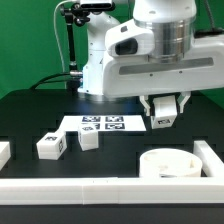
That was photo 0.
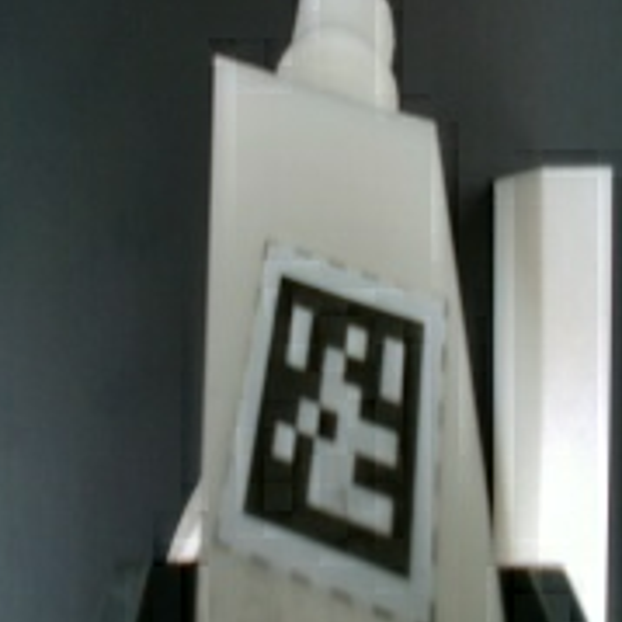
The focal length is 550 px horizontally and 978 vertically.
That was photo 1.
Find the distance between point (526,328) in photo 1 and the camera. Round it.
0.16 m.
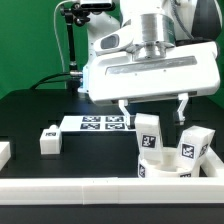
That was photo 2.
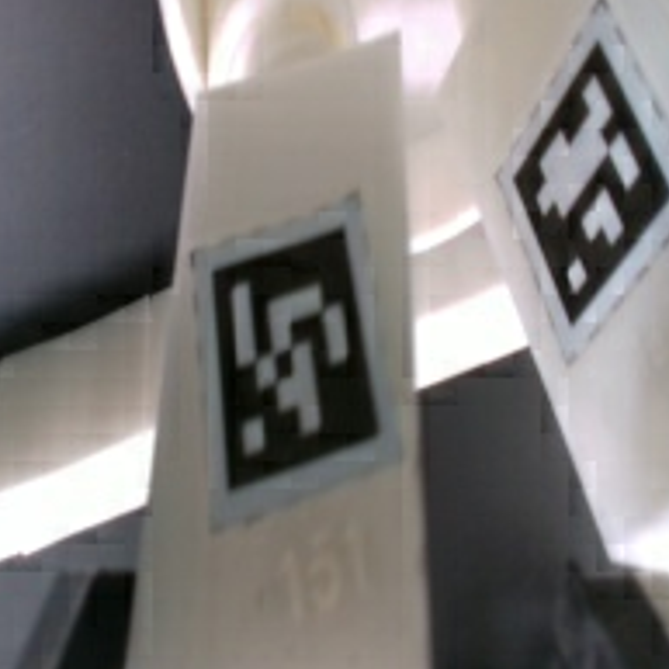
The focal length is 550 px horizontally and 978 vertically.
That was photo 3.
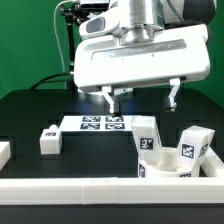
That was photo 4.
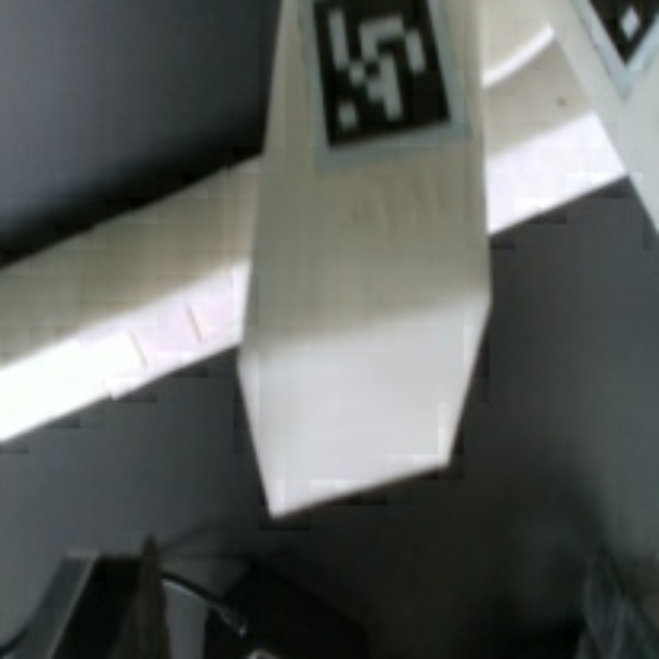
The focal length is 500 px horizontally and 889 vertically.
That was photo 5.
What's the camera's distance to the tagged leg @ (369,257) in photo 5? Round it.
0.07 m.
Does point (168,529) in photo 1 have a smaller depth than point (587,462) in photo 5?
Yes.
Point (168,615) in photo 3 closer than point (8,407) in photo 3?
Yes.
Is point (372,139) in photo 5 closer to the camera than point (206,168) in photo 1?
Yes.
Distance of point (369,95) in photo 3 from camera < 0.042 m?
No.
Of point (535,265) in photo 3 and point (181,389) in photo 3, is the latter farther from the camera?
No.
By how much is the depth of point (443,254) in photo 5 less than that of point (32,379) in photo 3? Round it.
0.10 m.
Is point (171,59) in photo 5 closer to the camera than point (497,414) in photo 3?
Yes.
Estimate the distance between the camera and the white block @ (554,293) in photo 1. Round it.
0.16 m.
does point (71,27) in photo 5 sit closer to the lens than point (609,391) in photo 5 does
Yes.
